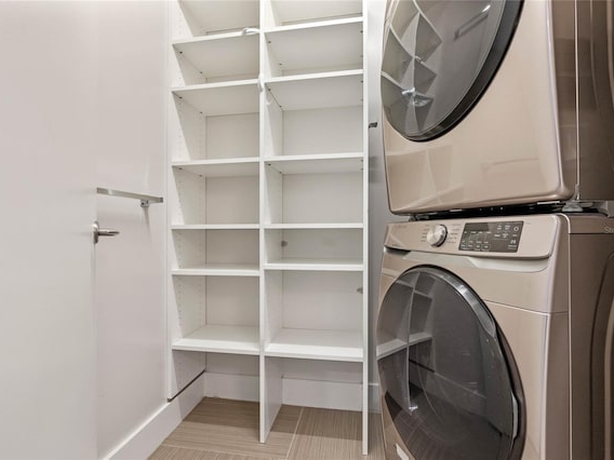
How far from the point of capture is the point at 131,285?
1.22 m

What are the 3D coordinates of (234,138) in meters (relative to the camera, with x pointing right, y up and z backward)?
(-0.40, 0.50, -1.80)

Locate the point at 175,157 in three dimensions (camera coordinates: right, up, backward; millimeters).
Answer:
(-618, 343, -1532)

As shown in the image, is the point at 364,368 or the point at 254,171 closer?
the point at 364,368

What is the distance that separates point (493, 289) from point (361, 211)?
1089mm

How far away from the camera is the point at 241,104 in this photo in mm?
1647

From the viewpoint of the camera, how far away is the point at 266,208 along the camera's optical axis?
4.63 ft

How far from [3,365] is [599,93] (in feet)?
3.68

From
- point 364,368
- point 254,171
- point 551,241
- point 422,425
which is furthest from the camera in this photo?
point 254,171

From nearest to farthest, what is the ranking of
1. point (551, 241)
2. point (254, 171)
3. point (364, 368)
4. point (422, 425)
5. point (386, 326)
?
point (551, 241), point (422, 425), point (386, 326), point (364, 368), point (254, 171)

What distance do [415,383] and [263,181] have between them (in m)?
0.93

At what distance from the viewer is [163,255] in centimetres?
144

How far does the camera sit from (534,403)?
55 centimetres

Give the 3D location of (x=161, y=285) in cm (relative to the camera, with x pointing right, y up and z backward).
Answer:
(-64, -24, -143)

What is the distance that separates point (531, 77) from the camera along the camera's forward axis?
58 centimetres

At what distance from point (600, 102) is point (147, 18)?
151 cm

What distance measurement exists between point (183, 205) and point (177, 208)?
45 millimetres

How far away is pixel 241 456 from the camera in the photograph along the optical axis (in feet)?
4.26

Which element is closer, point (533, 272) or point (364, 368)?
point (533, 272)

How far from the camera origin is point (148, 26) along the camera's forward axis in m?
1.33

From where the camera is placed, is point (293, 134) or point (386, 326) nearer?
point (386, 326)

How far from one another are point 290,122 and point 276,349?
3.72 ft

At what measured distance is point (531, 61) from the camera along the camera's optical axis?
575 mm
